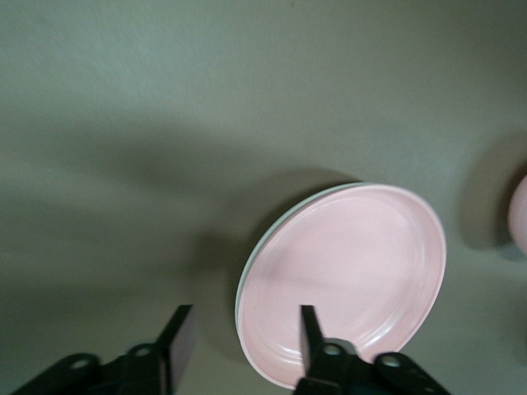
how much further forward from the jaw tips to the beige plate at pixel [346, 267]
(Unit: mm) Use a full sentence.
The forward offset of the beige plate at pixel [346, 267] from the gripper's fingertips along the approach axis is 120 mm.
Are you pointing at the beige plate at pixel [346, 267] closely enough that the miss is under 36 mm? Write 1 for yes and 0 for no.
0
